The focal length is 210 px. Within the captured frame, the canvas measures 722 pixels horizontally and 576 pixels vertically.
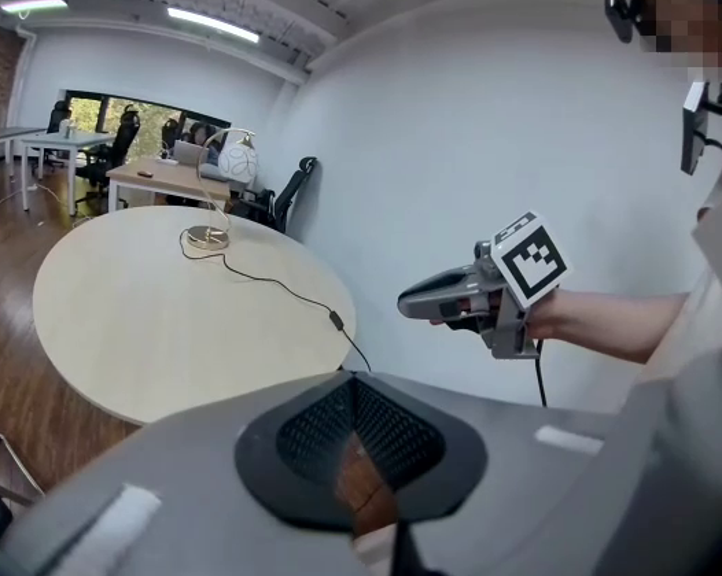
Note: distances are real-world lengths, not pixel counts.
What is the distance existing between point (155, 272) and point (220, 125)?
3.975 meters

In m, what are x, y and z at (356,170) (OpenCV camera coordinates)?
(-0.023, -0.797, 1.281)

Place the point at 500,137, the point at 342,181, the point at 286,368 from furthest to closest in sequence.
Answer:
the point at 342,181, the point at 500,137, the point at 286,368

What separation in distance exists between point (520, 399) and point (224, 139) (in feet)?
15.401

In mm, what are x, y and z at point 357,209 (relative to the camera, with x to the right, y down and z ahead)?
(-18, -500, 1255)

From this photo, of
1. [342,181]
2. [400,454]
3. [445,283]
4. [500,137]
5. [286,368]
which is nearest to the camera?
[400,454]

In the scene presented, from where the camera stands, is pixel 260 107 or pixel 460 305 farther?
pixel 260 107

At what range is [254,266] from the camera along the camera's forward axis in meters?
0.632

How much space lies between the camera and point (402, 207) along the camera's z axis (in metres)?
1.012

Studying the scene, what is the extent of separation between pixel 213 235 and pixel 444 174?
39.07 inches

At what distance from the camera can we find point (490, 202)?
710mm

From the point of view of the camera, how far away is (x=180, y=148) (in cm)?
116.5

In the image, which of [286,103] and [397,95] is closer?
[397,95]

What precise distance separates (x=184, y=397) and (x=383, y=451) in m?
0.339

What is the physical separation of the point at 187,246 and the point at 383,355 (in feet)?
3.211

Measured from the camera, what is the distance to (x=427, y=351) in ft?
2.898

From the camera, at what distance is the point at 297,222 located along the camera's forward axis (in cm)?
185.9

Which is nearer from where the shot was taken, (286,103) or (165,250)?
(165,250)

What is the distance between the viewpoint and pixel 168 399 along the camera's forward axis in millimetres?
221

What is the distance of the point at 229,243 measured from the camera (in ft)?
2.199

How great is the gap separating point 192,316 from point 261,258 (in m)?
0.369

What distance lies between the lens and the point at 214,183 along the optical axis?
3.860 ft

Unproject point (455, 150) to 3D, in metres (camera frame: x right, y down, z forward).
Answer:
(0.444, -0.624, 0.801)
